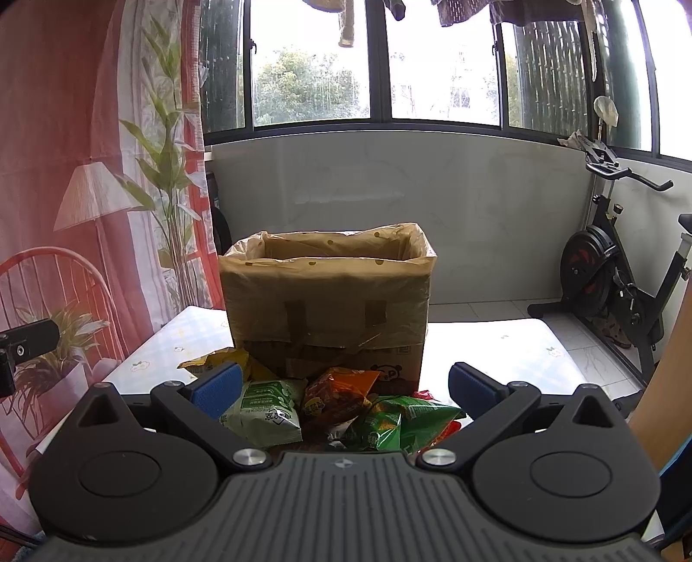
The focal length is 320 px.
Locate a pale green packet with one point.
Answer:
(266, 409)

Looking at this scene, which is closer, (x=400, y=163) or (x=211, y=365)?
(x=211, y=365)

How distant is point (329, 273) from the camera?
412mm

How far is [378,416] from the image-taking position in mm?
332

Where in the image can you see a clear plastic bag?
(422, 253)

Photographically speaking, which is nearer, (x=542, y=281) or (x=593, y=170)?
(x=593, y=170)

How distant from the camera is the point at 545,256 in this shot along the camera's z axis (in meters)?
1.708

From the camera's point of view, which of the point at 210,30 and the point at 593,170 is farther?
the point at 210,30

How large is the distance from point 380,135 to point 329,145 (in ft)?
0.859

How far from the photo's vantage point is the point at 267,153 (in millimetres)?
1535

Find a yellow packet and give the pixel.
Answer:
[216, 359]

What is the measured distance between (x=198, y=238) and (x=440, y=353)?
2.562 ft

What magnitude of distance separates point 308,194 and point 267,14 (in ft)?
3.725

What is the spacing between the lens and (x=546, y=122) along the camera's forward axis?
5.057 feet

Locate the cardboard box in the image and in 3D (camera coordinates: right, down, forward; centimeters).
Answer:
(327,307), at (-2.3, 2.8, 43.4)

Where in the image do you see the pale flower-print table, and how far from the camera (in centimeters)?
(498, 346), 59.1 centimeters

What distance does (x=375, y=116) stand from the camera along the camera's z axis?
1.581 meters

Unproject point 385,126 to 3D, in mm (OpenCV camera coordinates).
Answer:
(217, -854, 1562)

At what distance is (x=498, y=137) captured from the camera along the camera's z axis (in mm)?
1462

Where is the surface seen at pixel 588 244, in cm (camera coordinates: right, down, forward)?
(127.0, -22.1, 131.6)

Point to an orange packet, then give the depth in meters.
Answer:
(335,391), 0.378 meters

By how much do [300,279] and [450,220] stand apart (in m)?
1.431

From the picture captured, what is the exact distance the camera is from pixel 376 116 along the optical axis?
158.1 centimetres
